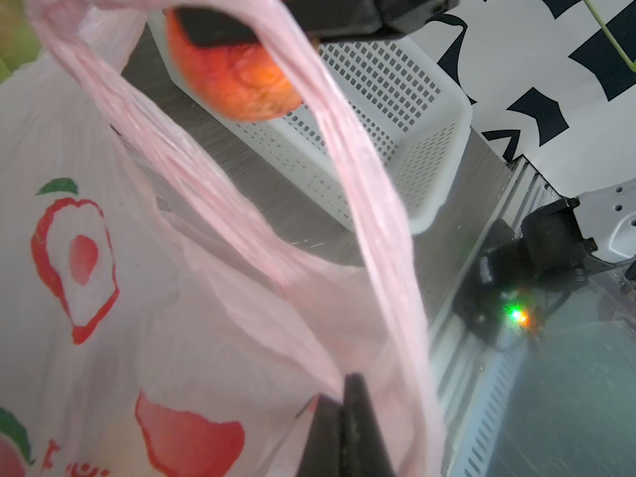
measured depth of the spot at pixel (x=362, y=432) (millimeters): 72
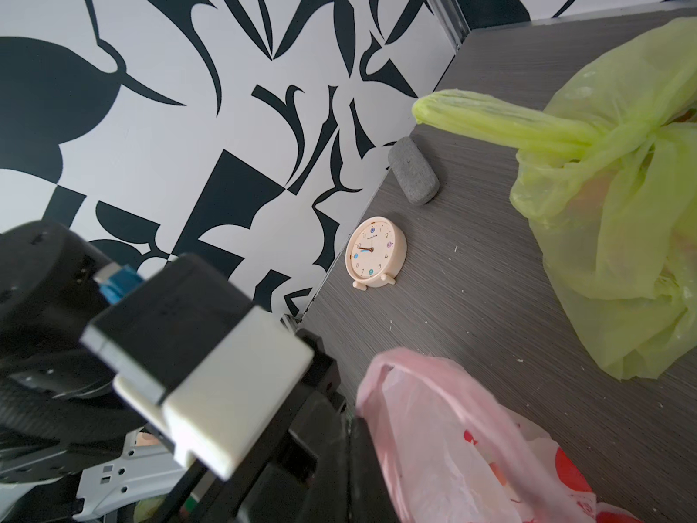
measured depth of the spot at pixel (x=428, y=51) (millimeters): 647
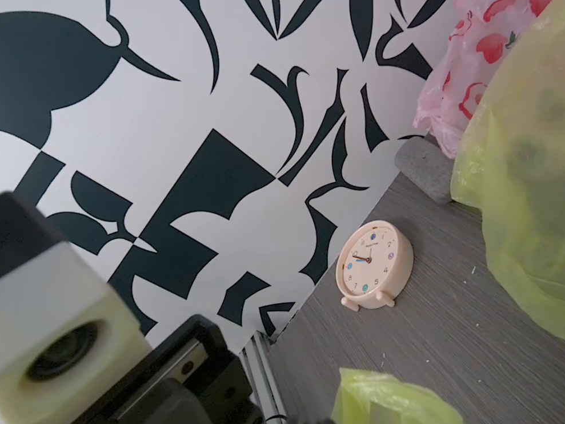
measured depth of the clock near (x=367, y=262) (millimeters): 570
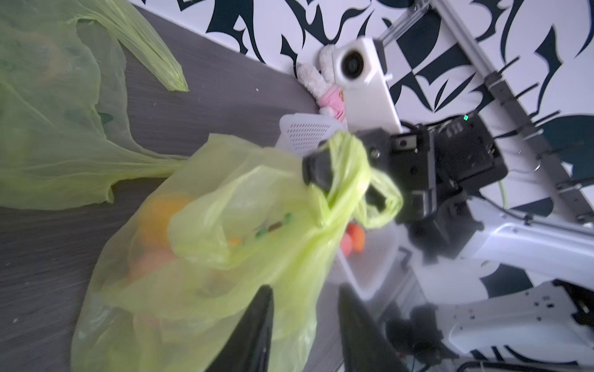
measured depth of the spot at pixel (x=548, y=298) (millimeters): 294
